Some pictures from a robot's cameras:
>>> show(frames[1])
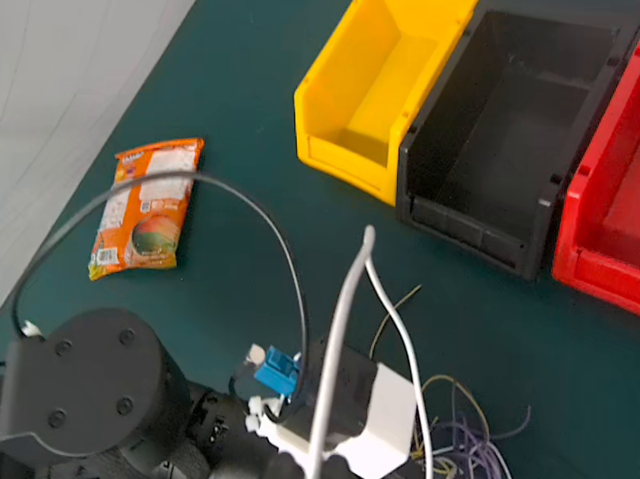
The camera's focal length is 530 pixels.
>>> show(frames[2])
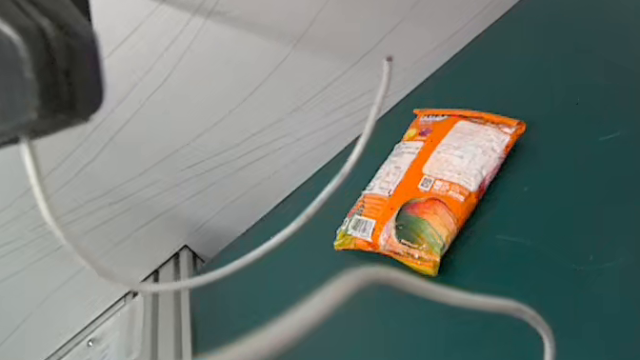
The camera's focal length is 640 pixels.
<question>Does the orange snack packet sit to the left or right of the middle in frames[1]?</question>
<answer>left</answer>
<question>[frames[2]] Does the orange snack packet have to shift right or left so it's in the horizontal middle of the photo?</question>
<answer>left</answer>
